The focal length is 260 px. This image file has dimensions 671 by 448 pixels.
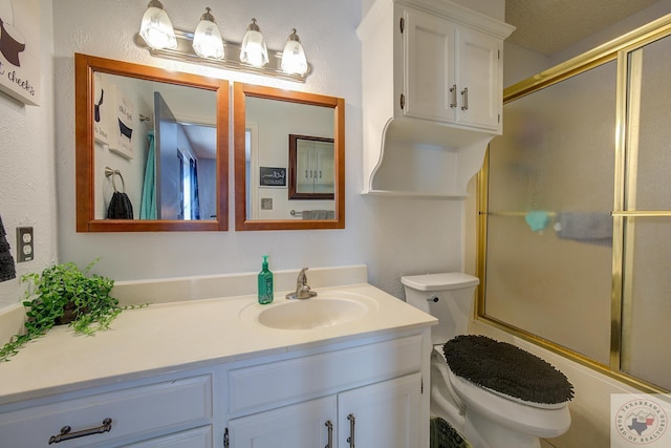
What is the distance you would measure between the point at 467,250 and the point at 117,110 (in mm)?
1924

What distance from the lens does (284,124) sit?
1.25m

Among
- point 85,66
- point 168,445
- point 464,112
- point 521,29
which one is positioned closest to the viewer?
point 168,445

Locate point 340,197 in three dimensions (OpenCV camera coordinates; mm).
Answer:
(24, -134, 1330)

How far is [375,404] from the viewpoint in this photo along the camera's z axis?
0.86 meters

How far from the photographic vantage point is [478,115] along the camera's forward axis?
127 cm

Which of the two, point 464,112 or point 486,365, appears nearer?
point 486,365

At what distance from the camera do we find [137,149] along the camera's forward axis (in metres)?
1.03

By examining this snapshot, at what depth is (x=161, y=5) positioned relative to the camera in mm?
1011

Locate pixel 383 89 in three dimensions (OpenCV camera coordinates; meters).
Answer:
(0.22, -0.61, 1.18)

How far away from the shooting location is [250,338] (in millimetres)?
775

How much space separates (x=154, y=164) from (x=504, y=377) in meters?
1.60

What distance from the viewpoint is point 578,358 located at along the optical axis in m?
1.31

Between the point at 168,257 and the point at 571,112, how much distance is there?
6.93 feet

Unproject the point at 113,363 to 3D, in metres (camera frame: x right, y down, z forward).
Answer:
(-0.54, 0.34, 0.64)

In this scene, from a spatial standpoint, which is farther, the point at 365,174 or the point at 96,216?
the point at 365,174

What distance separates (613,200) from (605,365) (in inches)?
30.4

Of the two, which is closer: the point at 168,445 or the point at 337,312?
the point at 168,445

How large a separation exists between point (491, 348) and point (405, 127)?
3.59 feet

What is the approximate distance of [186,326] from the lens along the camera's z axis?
857mm

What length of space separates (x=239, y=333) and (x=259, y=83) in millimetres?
1061

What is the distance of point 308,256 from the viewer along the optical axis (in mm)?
1303

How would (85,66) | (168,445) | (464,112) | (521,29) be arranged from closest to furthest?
(168,445)
(85,66)
(464,112)
(521,29)
